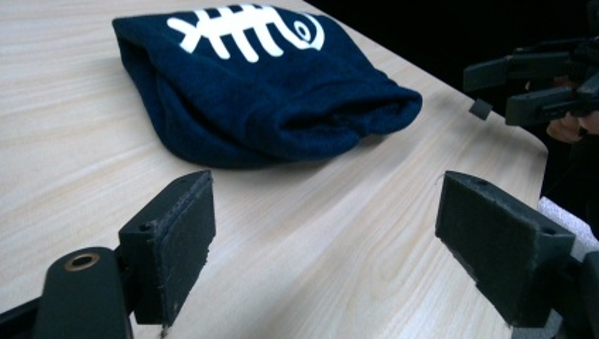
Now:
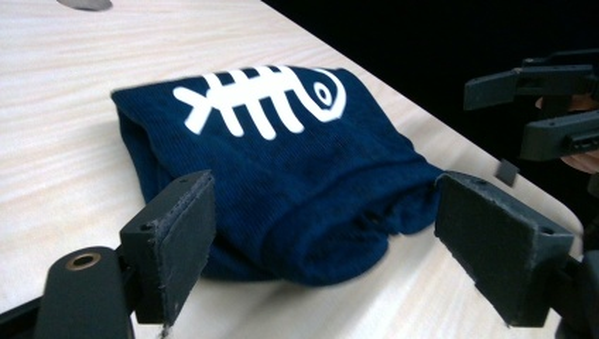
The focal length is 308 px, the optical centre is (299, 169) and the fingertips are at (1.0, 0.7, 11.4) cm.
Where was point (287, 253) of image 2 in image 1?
[265, 121]
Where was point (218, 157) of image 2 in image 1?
[208, 67]
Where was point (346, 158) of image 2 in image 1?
[321, 73]
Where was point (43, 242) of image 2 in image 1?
[62, 138]
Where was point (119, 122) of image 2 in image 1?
[120, 50]
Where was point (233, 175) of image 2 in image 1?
[221, 81]
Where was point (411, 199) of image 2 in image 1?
[382, 112]
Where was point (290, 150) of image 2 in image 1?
[271, 70]
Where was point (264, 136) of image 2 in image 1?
[248, 59]
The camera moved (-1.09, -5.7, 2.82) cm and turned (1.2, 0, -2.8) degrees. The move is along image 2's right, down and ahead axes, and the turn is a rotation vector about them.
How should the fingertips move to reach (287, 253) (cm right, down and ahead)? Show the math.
Match in image 1: (265, 121)
Lens distortion: small
Corrected for the turn = (265, 121) rotated by (-1.2, 0, 2.8) degrees = (267, 126)
Shift in y = 126 - 253 = -127 px
Pixels from centre = 126 - 169 = -43 px
Depth = (focal length * move down - pixels from centre * move ahead) / shift = (308 * (-5.7) - (-43) * 2.82) / (-127) = (-1755.6 - (-121.26)) / (-127) = -1634.34 / (-127) = 12.9 cm
Right of the camera = (x - centre x) * depth / focal length = (287 - 299) * 12.9 / 308 = -0.5 cm
Down from the camera = (y - centre y) * depth / focal length = (253 - 169) * 12.9 / 308 = 3.5 cm
Offset = (right, down, depth) - fingertips = (-0.5, 3.5, 12.9) - (1.0, 0.7, 11.4) = (-1.5, 2.8, 1.5) cm
Between the fingers? no
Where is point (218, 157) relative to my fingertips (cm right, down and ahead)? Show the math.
Match in image 1: (208, 67)
Lens distortion: small
Corrected for the turn = (208, 67) rotated by (-1.2, 0, 2.8) degrees = (214, 70)
Shift in y = 70 - 157 = -87 px
Pixels from centre = 70 - 169 = -99 px
Depth = (focal length * move down - pixels from centre * move ahead) / shift = (308 * (-5.7) - (-99) * 2.82) / (-87) = (-1755.6 - (-279.18)) / (-87) = -1476.42 / (-87) = 17.0 cm
Right of the camera = (x - centre x) * depth / focal length = (218 - 299) * 17.0 / 308 = -4.5 cm
Down from the camera = (y - centre y) * depth / focal length = (157 - 169) * 17.0 / 308 = -0.7 cm
Offset = (right, down, depth) - fingertips = (-4.5, -0.7, 17.0) - (1.0, 0.7, 11.4) = (-5.5, -1.4, 5.6) cm
Between the fingers? no
